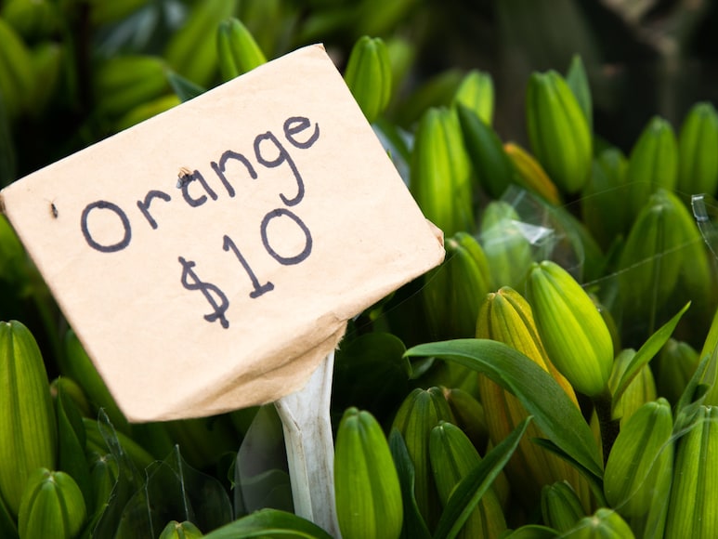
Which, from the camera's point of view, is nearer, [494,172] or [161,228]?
[161,228]

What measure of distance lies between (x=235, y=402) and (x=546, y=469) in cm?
14

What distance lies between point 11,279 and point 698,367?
353 mm

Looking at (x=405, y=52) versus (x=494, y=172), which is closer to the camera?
(x=494, y=172)

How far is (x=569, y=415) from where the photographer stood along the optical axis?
1.12ft

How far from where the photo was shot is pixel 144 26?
802 mm

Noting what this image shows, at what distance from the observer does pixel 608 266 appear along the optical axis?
1.58 ft

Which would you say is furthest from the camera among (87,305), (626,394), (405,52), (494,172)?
(405,52)

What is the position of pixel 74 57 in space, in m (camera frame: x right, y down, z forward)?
(-0.20, -0.15, 0.67)

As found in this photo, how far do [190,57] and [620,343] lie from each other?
0.42 m

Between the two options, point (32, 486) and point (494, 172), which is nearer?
point (32, 486)

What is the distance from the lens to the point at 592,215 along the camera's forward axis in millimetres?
525

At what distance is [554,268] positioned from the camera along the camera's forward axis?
343mm

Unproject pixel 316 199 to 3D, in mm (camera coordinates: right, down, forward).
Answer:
(-16, -26, 347)

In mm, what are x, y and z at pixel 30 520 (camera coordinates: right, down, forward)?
(-125, 96, 363)

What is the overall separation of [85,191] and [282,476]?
0.45 ft

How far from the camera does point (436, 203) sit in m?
0.47

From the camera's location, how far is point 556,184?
1.78ft

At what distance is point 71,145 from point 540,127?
1.06 feet

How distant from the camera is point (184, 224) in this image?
13.1 inches

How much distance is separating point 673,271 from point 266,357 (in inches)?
8.7

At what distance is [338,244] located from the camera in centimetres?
34

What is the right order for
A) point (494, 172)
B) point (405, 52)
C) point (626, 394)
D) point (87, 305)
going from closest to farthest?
1. point (87, 305)
2. point (626, 394)
3. point (494, 172)
4. point (405, 52)
